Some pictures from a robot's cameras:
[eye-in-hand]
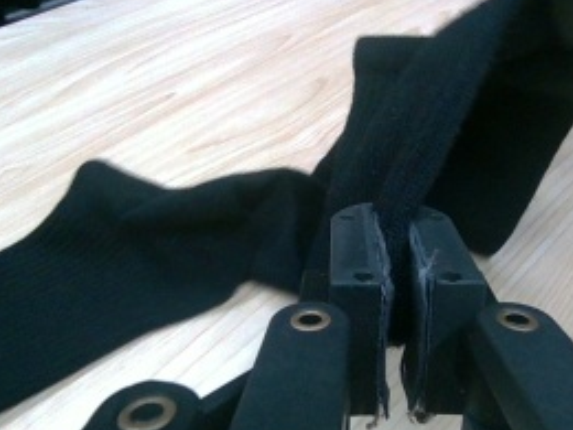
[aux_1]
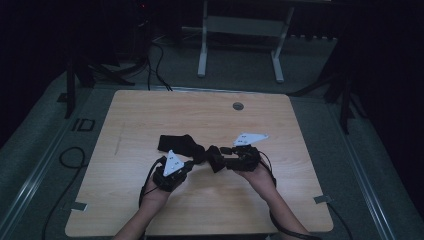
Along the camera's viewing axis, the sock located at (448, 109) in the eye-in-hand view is 95 mm out.
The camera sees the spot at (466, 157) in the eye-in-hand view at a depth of 168 mm.
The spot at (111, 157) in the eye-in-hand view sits 277 mm from the camera.
